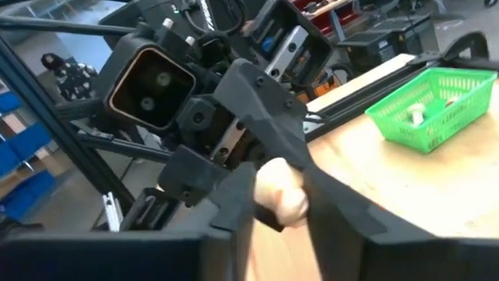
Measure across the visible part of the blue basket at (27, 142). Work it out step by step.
Real span ≈ 28.3 cm
Edges: (23, 131), (37, 151)
Span in pixels = √((37 - 23)² + (151 - 131)²) = 24 px
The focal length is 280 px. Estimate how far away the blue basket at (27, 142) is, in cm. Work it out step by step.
Depth = focal length · real span / span in pixels = 280 · 28.3 / 24 = 330.2 cm
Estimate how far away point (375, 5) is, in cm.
328.0
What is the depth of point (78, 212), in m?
2.889
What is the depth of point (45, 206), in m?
3.513
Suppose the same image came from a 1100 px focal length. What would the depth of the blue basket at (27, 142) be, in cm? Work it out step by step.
Depth = focal length · real span / span in pixels = 1100 · 28.3 / 24 = 1297.1 cm
